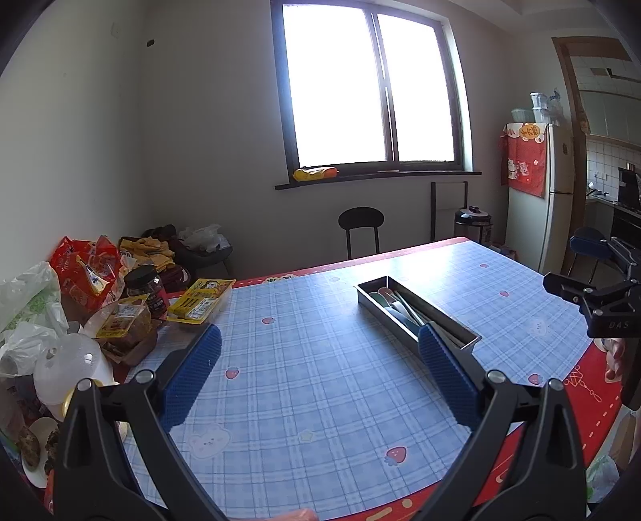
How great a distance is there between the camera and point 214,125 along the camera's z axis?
3.735 ft

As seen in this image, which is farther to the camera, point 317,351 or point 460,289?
point 460,289

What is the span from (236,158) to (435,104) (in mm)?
1518

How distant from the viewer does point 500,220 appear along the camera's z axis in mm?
1769

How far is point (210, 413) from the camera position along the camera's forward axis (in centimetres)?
29.0

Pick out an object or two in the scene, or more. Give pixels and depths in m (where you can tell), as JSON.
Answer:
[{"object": "dark jar", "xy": [146, 287], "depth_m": 0.476}, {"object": "fridge", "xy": [555, 192]}]

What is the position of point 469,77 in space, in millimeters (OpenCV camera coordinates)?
(1196, -1447, 1308)

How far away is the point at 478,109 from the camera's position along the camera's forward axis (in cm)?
141.3

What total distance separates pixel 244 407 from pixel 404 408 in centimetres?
23.0

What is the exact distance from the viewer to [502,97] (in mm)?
1356

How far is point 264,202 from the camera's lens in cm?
133.8

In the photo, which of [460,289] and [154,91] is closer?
[460,289]

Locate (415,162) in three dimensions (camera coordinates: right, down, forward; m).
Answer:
(0.685, -0.682, 1.604)

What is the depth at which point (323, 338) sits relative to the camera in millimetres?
447

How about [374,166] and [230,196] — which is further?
[374,166]

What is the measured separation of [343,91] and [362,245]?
1.02 metres

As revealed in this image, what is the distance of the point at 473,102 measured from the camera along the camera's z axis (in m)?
1.39

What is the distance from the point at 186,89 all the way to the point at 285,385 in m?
1.52
